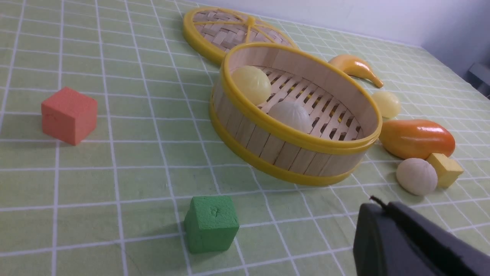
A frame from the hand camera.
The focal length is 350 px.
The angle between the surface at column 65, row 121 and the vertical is 2 deg.
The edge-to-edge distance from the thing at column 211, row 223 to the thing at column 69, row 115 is 12.5 cm.
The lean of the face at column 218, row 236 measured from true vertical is 2 deg.
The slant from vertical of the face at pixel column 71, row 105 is 89 deg.
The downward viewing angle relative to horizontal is 36 deg.
